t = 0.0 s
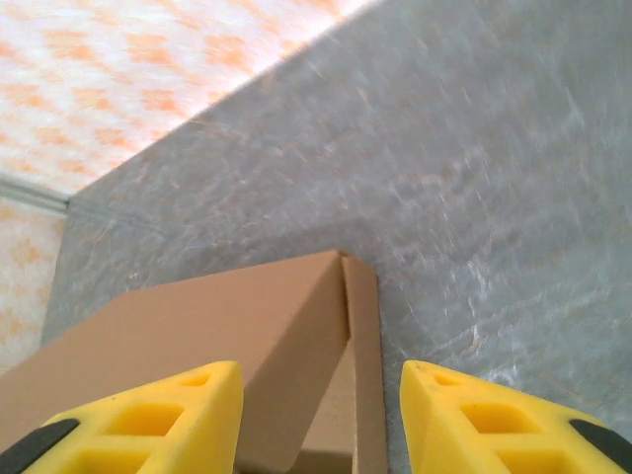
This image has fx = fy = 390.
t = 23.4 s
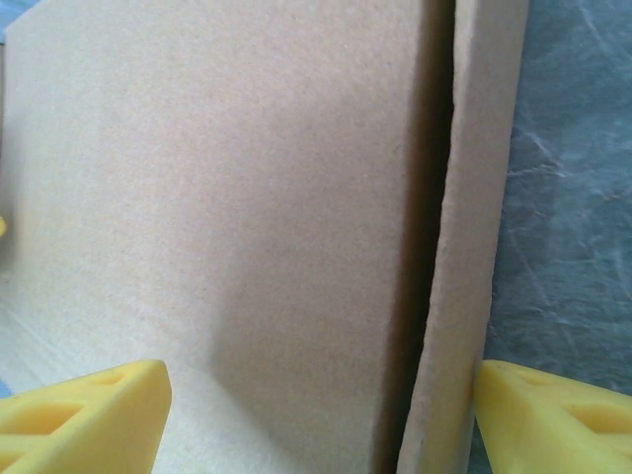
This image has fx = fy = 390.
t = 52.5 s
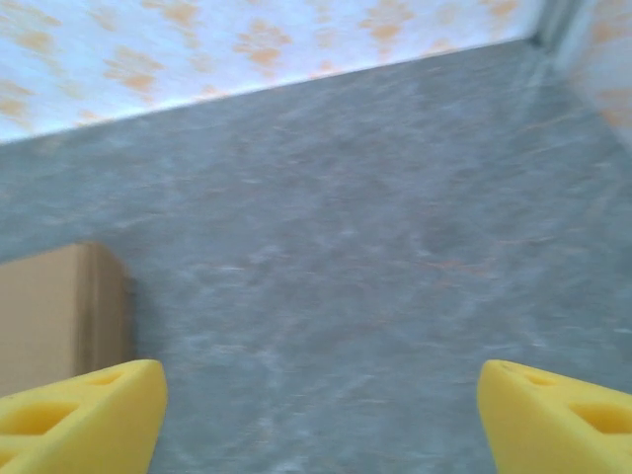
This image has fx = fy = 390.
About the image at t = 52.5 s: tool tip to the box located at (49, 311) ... 0.23 meters
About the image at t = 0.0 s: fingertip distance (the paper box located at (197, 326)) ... 0.18 meters
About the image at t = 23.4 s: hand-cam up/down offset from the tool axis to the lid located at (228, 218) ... 0.03 meters up
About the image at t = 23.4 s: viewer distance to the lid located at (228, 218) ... 0.11 meters
